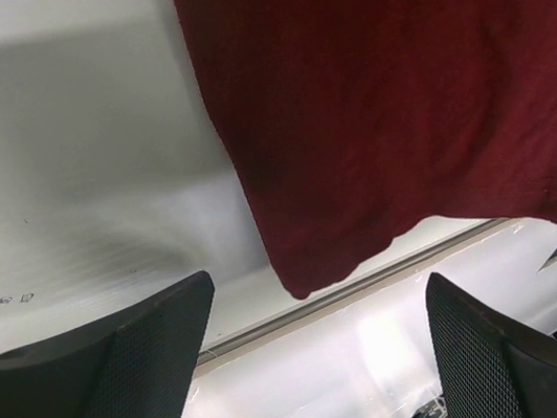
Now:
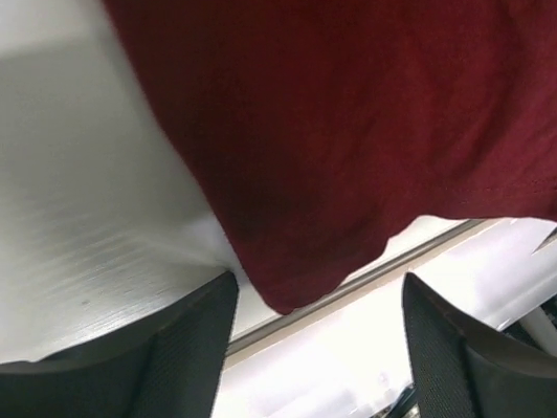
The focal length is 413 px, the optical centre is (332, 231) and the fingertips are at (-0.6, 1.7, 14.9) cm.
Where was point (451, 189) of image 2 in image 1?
[450, 188]
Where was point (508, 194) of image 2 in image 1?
[501, 193]
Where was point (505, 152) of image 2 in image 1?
[495, 154]
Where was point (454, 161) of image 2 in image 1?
[452, 162]
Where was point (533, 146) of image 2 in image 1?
[520, 148]
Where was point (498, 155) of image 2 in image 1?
[490, 156]
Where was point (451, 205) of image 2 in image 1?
[451, 204]
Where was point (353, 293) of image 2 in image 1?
[362, 291]
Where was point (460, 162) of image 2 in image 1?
[456, 163]
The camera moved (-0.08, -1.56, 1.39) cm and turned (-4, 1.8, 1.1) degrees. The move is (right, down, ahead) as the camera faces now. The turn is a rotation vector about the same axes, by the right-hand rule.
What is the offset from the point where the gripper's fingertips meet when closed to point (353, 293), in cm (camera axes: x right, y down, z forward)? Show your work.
Match in image 1: (362, 291)
Lens distortion: small
Corrected for the turn = (362, 291) rotated by (4, -1.8, -1.1) degrees = (350, 261)
Disparity in y = 261 − 293 = -32 px
Pixels from centre = 261 − 231 = 30 px
Depth = (focal length × move down − pixels from centre × move ahead) ÷ disparity = (413 × (-1.56) − 30 × 1.39) ÷ (-32) = (-644.28 − 41.7) ÷ (-32) = -685.98 ÷ (-32) = 21.4 cm
Right of the camera = (x − centre x) × depth ÷ focal length = (353 − 332) × 21.4 ÷ 413 = 1.1 cm
Down from the camera = (y − centre y) × depth ÷ focal length = (293 − 231) × 21.4 ÷ 413 = 3.2 cm
From the fingertips = (right, down, depth) − fingertips = (1.1, 3.2, 21.4) − (-0.6, 1.7, 14.9) = (1.7, 1.5, 6.5) cm
If I closed now, would that point be between the fingertips? no
